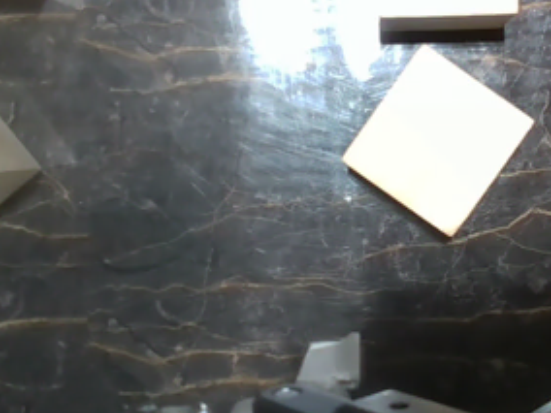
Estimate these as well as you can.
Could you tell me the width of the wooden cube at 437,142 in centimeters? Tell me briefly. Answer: 5.6 cm
